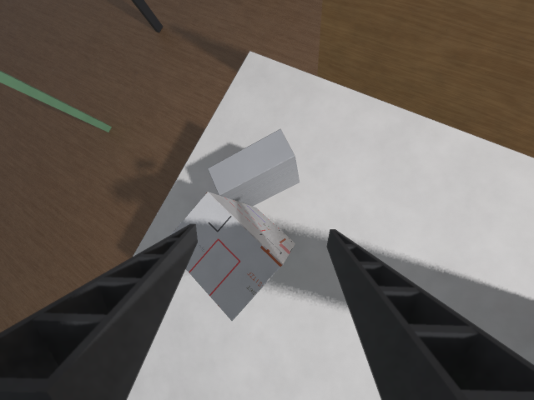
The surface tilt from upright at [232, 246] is 90°.
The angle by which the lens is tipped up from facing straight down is 13°.
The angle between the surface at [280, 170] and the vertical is 0°.
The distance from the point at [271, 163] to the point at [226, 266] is 0.102 meters.
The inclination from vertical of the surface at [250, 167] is 90°.
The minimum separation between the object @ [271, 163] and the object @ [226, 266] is 0.005 meters.
